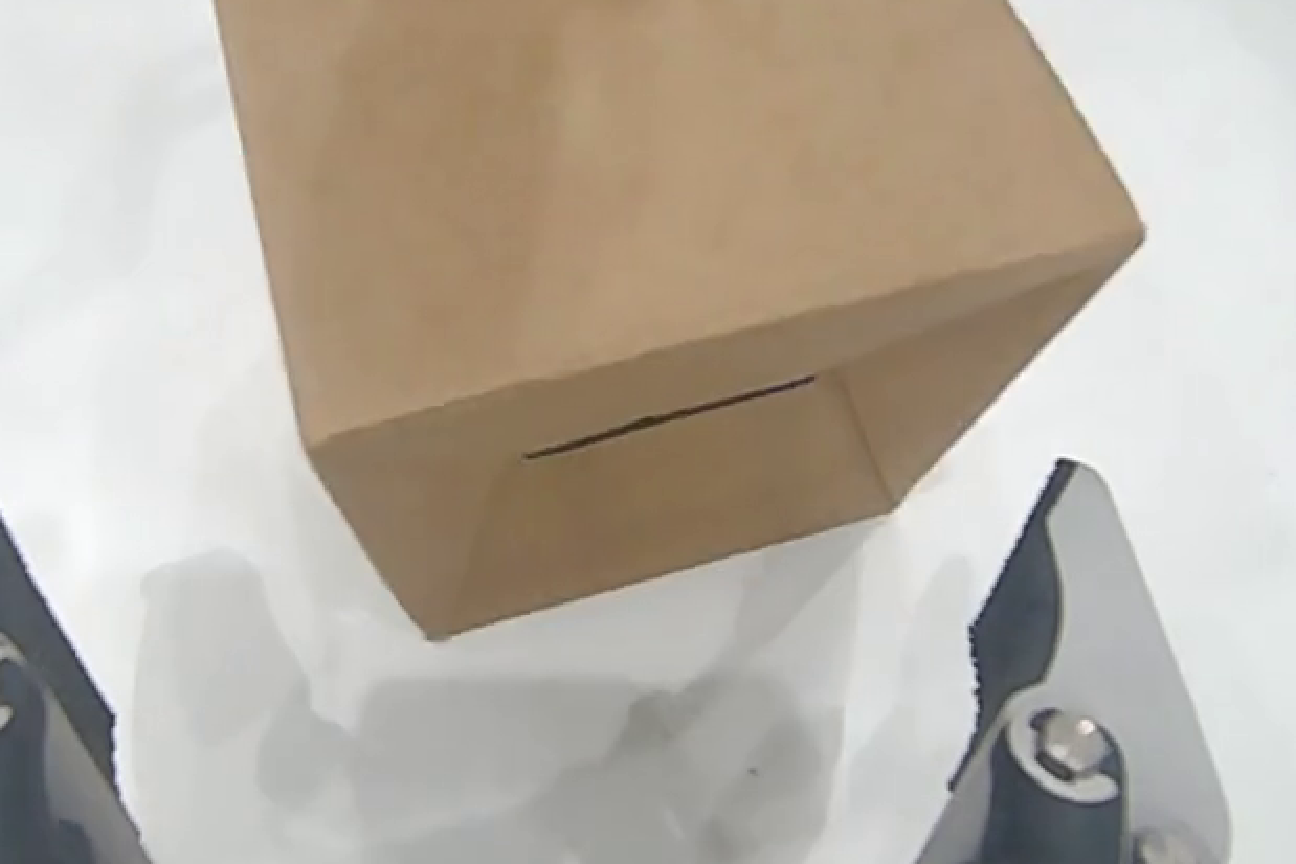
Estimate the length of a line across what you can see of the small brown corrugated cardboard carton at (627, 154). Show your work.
Actual size ≈ 8.0 cm
Endpoints: (264, 256), (1033, 42)
Size in the image = sqrt((1033 - 264)^2 + (256 - 42)^2) = 798 px
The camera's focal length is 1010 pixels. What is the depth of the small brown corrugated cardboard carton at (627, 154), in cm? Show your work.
Distance from the camera = focal length * actual size / size in the image = 1010 * 8.0 / 798 = 10.1 cm
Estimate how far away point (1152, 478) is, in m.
0.167
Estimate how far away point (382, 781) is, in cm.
15.1
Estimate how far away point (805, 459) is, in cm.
13.2
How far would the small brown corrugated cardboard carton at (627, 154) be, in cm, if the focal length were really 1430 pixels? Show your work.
Distance from the camera = focal length * actual size / size in the image = 1430 * 8.0 / 798 = 14.3 cm
